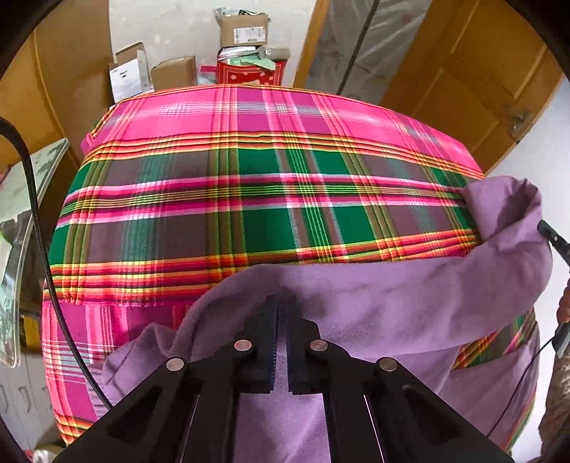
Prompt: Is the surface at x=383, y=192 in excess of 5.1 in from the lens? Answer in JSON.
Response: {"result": true}

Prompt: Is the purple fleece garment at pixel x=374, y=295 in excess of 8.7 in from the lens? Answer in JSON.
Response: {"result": false}

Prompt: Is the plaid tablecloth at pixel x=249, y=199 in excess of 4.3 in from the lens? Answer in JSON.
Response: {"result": true}

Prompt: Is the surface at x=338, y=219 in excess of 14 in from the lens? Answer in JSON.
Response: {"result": false}

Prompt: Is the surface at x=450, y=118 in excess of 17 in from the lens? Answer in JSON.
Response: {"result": true}

